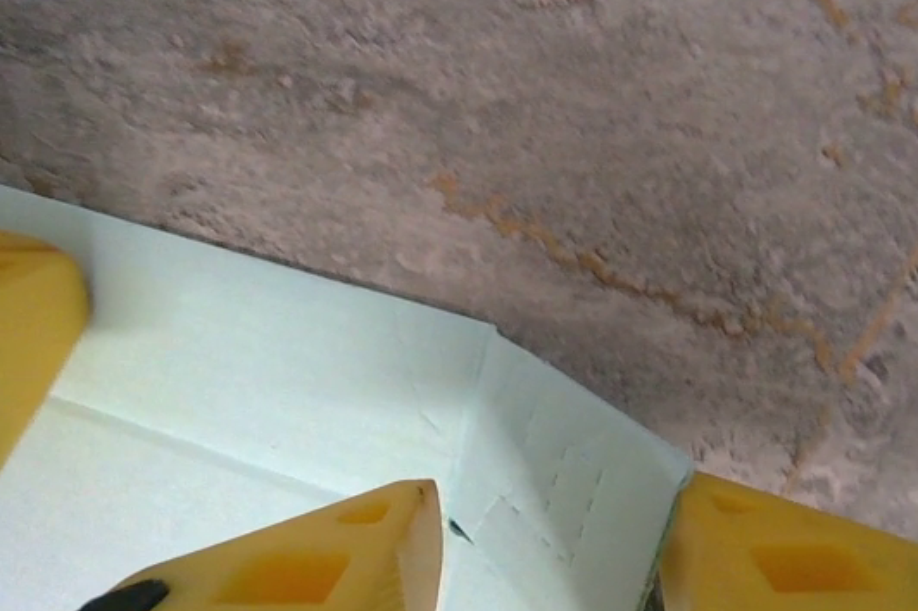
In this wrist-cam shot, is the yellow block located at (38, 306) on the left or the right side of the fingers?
left
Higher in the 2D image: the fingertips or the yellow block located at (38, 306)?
the yellow block located at (38, 306)
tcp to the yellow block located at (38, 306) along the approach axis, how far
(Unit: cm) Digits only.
3.1
